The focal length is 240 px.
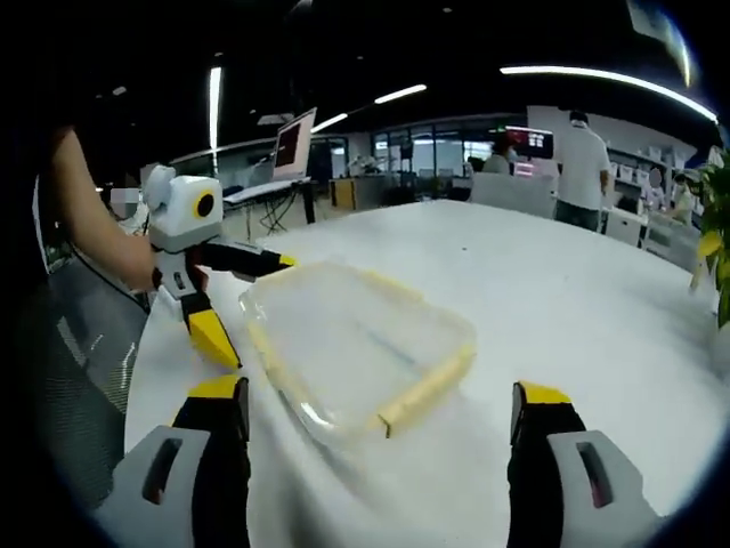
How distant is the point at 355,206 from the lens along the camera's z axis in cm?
502.1

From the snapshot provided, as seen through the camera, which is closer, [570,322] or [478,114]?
[570,322]

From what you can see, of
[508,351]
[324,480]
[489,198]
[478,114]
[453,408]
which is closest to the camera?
[324,480]

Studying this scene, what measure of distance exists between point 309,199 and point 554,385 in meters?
0.95

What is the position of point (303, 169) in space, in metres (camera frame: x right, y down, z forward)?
(-0.224, -0.346, 0.697)

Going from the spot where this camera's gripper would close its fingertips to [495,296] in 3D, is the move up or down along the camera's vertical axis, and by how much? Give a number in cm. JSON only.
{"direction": "up", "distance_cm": 3.1}

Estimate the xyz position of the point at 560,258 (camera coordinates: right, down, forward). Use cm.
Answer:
(38.6, -4.0, 39.1)

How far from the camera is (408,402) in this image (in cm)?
9.8

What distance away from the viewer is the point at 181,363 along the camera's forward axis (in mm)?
199

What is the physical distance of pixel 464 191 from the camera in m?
4.12

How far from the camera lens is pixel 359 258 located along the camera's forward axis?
1.453ft

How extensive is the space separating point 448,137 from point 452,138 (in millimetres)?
91

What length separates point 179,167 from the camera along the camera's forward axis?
4301 mm

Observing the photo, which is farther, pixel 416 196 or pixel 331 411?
pixel 416 196

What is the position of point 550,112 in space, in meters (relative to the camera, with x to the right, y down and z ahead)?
(3.494, -3.278, 2.957)

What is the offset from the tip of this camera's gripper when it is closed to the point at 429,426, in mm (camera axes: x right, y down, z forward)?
(28, 50, 17)

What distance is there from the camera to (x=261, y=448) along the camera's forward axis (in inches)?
5.05

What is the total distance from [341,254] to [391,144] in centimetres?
624.7

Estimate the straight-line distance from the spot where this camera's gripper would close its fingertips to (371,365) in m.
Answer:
0.08

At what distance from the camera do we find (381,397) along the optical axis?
16.9 cm

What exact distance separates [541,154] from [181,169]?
7539mm

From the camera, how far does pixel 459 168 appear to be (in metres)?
5.00

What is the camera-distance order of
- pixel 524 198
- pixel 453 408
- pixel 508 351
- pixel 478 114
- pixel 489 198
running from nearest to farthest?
pixel 453 408 → pixel 508 351 → pixel 524 198 → pixel 489 198 → pixel 478 114

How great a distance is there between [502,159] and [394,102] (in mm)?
4211

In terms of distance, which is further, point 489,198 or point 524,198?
point 489,198

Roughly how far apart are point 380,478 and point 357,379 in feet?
0.29

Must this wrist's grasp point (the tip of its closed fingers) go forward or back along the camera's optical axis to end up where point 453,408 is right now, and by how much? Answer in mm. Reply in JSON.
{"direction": "forward", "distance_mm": 28}
